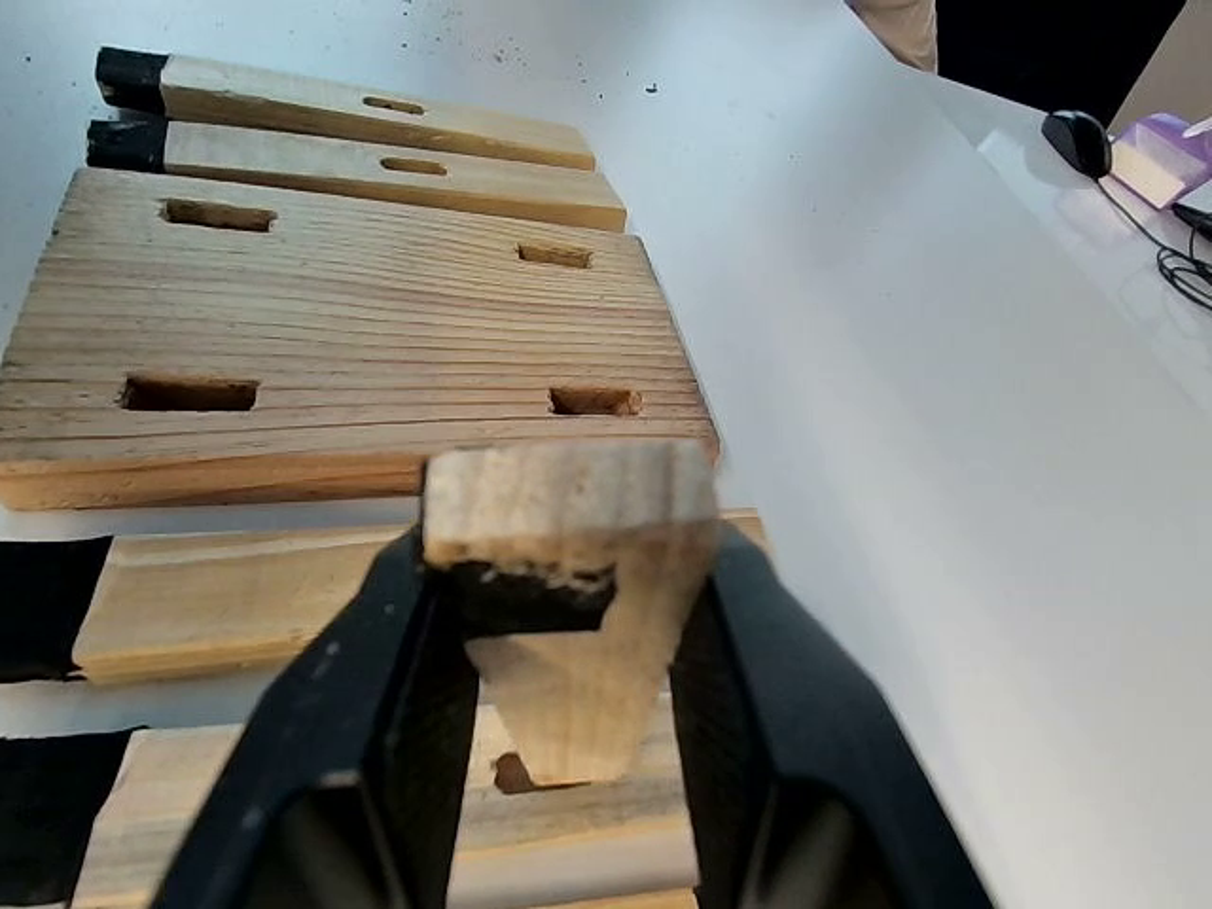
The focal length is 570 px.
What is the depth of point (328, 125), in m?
0.274
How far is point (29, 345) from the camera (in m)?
0.167
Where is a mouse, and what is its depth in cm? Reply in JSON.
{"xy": [1074, 133], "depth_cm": 62.0}
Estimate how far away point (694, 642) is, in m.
0.072
